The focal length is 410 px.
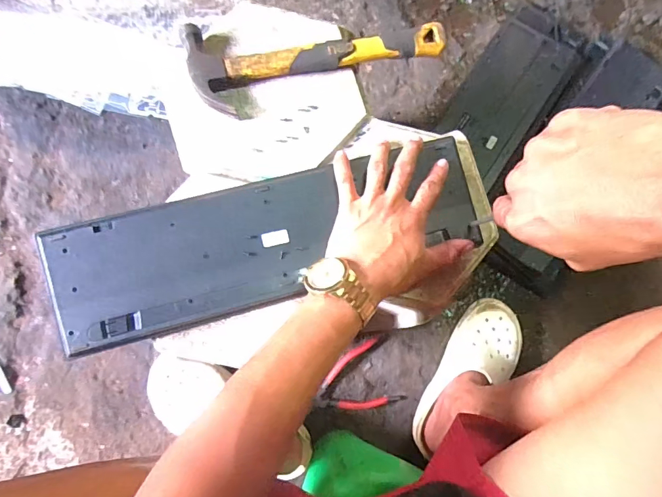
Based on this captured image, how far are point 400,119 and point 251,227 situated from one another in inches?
17.00

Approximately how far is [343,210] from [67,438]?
557 mm

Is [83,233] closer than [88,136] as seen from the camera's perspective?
Yes

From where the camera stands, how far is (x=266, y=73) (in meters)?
0.428

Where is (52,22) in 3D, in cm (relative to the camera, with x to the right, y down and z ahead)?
(-46.2, -37.5, 67.6)

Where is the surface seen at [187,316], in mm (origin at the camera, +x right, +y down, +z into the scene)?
(-140, 66, 398)

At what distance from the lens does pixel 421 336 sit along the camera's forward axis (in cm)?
67.5

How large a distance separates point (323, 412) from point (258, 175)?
408 millimetres

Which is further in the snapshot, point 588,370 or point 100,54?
point 100,54

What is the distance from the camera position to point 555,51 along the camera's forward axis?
69.3 centimetres

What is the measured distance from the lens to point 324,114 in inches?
17.64

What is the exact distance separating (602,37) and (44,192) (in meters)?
1.012

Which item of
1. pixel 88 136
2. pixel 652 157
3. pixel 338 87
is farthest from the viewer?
pixel 88 136

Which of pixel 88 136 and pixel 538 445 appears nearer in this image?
pixel 538 445

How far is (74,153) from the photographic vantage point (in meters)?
0.659

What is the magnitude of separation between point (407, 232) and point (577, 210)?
174mm

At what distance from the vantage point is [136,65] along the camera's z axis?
0.679 metres

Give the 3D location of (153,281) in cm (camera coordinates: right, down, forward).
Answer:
(-17.0, 3.1, 39.0)

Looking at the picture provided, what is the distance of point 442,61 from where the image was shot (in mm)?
739

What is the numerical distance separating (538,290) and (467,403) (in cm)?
26.4

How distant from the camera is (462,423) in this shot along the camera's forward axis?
1.589 ft

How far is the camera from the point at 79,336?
37.8 centimetres

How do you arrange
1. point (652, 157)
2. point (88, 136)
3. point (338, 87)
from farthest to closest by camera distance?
point (88, 136)
point (338, 87)
point (652, 157)
